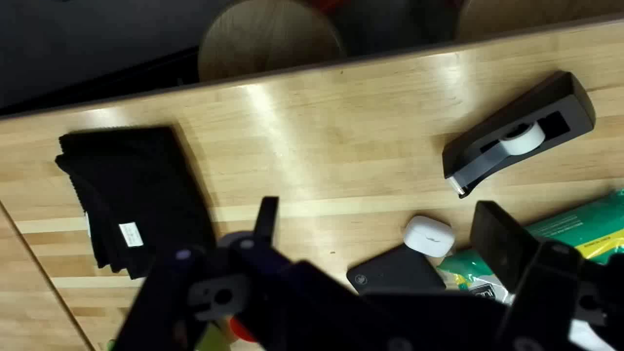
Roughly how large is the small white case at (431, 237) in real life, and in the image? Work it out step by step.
Actual span: about 6.6 cm
Edges: (406, 226), (452, 247)
Span in pixels = sqrt((452 - 406)^2 + (247 - 226)^2) = 51 px
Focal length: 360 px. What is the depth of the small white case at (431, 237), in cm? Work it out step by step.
Depth = focal length * actual span / span in pixels = 360 * 6.6 / 51 = 46.6 cm
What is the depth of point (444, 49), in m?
0.39
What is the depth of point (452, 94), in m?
0.41
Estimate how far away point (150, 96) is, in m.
0.49
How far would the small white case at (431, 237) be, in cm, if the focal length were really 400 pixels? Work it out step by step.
Depth = focal length * actual span / span in pixels = 400 * 6.6 / 51 = 51.8 cm
